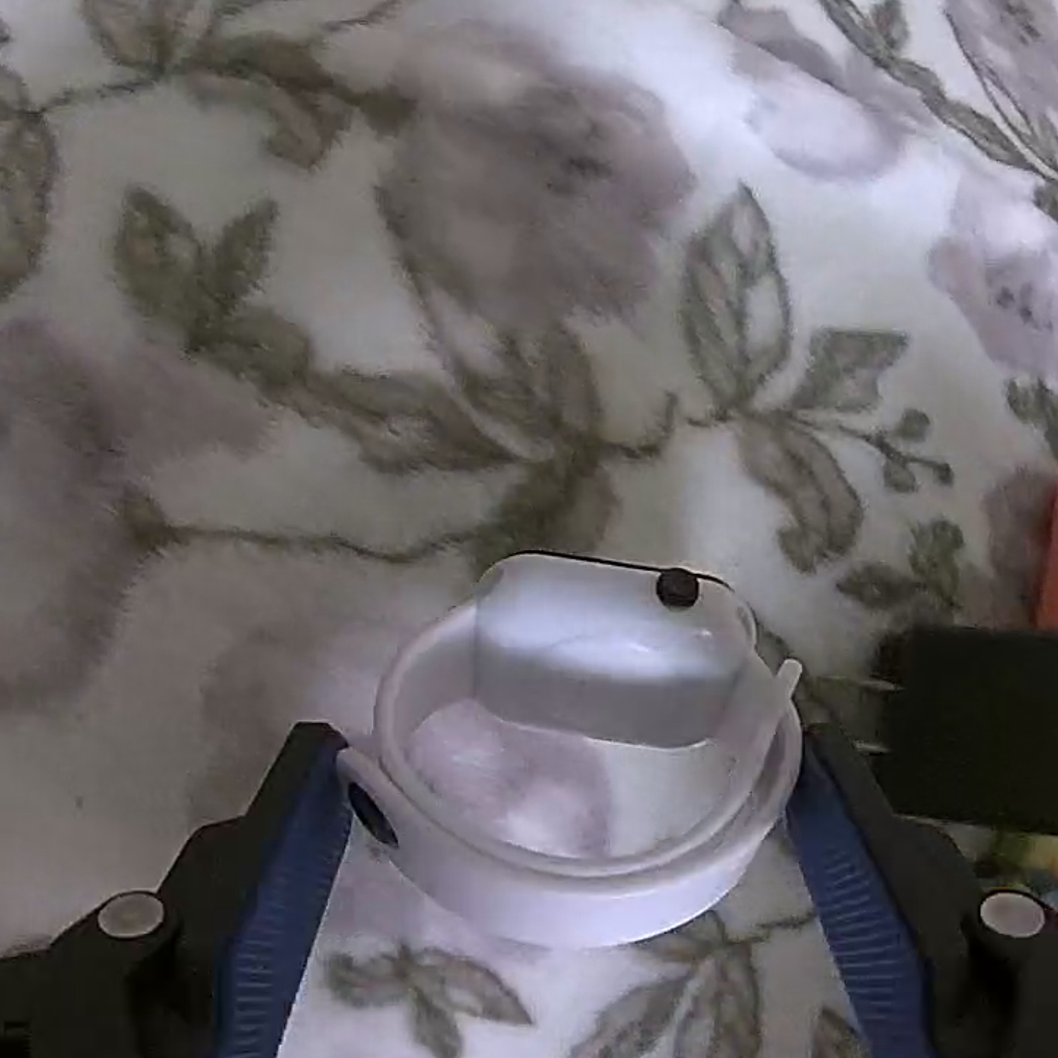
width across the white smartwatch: 58 millimeters.
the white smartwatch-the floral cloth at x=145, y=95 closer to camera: The white smartwatch.
